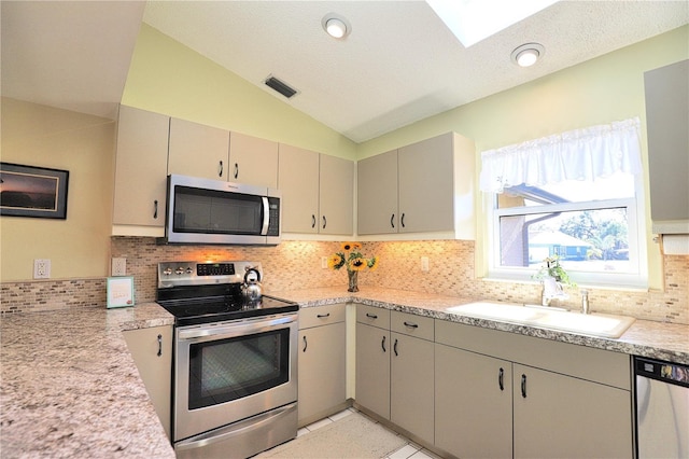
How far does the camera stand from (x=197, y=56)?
8.21 ft

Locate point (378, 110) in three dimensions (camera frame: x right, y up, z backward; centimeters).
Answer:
(29, 102, -285)

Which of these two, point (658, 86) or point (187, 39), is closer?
point (658, 86)

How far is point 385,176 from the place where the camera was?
285 centimetres

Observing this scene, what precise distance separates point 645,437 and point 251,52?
118 inches

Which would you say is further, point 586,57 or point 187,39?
point 187,39

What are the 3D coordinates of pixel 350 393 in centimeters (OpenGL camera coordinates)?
(5, -129, -260)

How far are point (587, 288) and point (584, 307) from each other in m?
0.14

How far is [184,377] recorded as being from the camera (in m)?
1.82

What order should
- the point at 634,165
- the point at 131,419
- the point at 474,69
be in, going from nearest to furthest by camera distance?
the point at 131,419, the point at 634,165, the point at 474,69

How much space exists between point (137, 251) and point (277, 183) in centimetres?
108

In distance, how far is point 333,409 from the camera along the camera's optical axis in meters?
2.52

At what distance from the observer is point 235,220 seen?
7.55 feet

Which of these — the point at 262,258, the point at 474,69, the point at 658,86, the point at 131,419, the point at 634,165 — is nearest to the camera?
the point at 131,419

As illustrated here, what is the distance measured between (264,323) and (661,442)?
6.28 ft

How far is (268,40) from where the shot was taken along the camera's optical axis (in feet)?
7.38

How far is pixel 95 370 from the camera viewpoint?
0.95 meters

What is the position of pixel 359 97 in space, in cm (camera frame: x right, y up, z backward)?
(12, 108, -271)

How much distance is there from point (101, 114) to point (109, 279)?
1.06 m

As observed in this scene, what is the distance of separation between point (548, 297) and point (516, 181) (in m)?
0.81

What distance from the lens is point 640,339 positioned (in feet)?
4.50

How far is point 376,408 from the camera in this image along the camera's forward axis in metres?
2.42

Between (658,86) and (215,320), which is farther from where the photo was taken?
(215,320)
